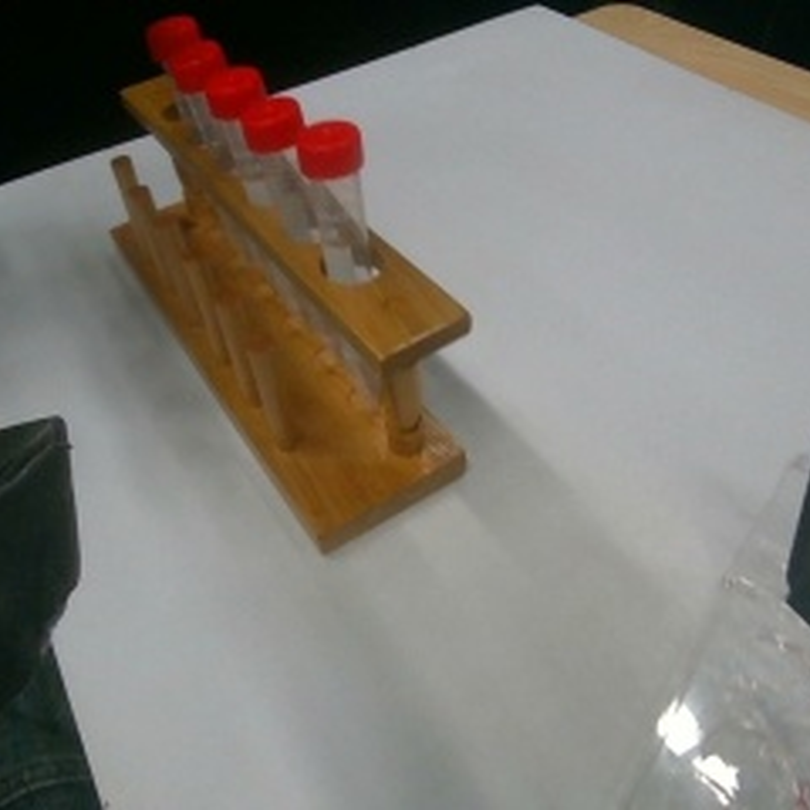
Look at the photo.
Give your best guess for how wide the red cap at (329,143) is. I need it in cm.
The physical width of the red cap at (329,143) comes out to 1.9 centimetres.

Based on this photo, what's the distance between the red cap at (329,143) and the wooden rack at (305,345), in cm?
As the crow flies, the red cap at (329,143) to the wooden rack at (305,345) is 12.4 centimetres.

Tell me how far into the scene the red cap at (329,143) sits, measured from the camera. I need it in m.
From the viewpoint of this photo, the red cap at (329,143) is 0.222 metres away.

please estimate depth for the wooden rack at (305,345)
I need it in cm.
The range from the camera to the wooden rack at (305,345) is 33.3 centimetres.

